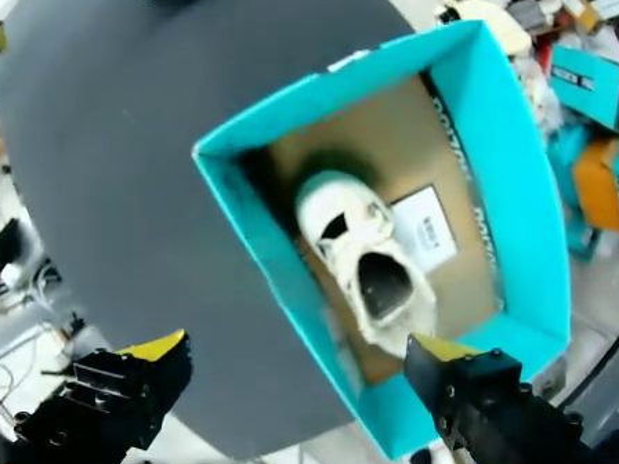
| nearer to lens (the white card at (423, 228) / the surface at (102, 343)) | the white card at (423, 228) |
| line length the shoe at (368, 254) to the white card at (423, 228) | 4.2 inches |
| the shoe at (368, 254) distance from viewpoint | 12.4 inches |
